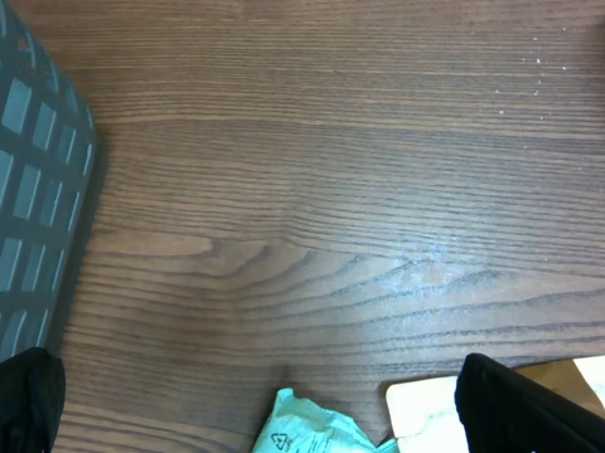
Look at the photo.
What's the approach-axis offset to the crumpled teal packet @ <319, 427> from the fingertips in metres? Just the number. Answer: 0.090
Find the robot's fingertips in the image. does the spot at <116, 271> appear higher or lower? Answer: higher
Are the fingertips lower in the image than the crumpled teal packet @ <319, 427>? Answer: no
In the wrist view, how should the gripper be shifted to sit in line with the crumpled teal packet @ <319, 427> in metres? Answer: right by 0.037, down by 0.136
